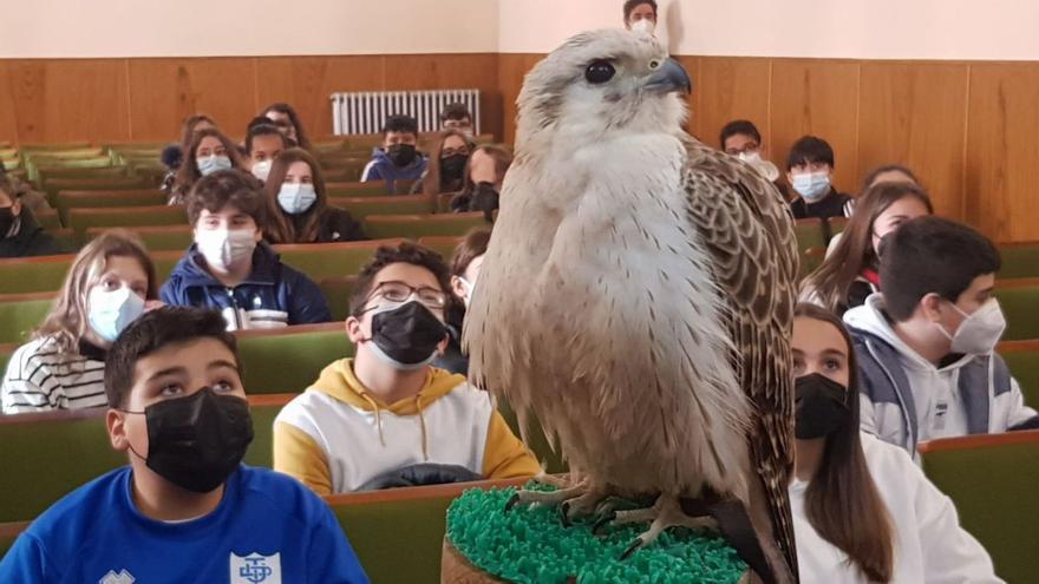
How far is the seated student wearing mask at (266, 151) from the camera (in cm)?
803.9
